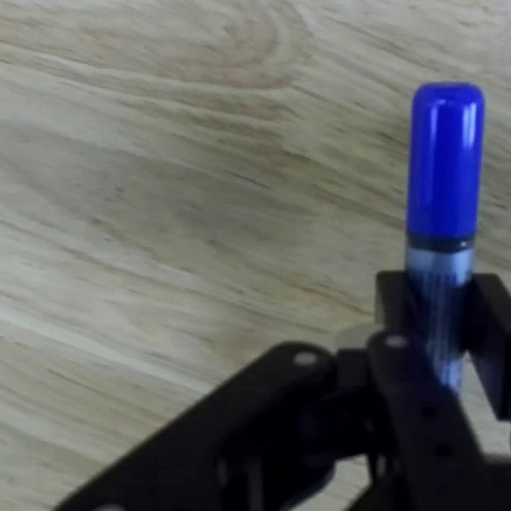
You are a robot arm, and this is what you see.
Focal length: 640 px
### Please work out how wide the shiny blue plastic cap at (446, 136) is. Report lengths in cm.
About 1.8 centimeters.

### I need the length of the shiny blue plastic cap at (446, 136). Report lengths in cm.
About 3.8 centimeters.

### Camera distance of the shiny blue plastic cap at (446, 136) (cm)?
About 15.4 centimeters.

